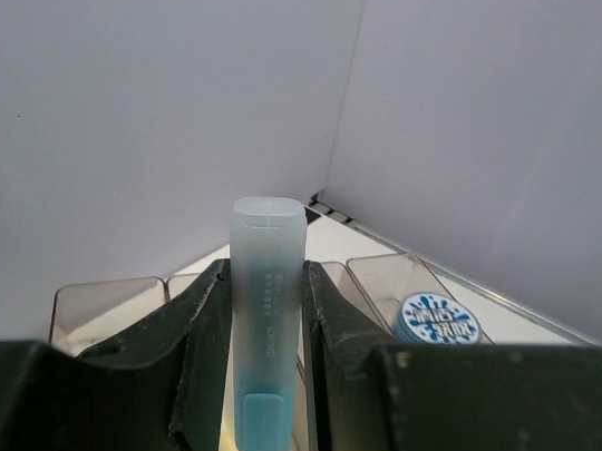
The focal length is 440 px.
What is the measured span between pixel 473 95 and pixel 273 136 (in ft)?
0.74

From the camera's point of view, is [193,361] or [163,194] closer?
[193,361]

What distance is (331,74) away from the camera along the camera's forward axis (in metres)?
0.53

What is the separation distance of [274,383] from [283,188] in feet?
1.35

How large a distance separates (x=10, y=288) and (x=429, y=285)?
0.34 metres

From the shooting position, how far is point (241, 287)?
145 mm

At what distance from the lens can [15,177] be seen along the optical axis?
10.74 inches

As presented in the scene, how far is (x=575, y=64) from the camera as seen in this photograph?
0.42 m

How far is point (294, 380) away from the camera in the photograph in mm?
168

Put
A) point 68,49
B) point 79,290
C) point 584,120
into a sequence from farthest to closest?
point 584,120 > point 79,290 > point 68,49

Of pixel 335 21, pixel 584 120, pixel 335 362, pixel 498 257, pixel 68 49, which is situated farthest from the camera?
pixel 498 257

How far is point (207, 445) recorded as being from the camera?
0.342ft

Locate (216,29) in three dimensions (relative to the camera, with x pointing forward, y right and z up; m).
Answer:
(0.355, -0.069, 0.161)

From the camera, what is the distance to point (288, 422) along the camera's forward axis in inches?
6.72

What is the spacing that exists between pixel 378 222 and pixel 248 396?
476 mm

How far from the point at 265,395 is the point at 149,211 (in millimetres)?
266

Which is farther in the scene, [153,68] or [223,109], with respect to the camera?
[223,109]

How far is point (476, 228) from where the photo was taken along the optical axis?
0.54 m

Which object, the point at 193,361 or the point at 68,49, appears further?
the point at 68,49

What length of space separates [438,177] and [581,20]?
20.7 cm

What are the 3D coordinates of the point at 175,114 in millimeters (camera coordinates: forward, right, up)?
(359, -104, 93)

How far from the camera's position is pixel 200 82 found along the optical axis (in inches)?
14.39

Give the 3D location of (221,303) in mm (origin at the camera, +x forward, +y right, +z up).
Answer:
(121, -22, -22)
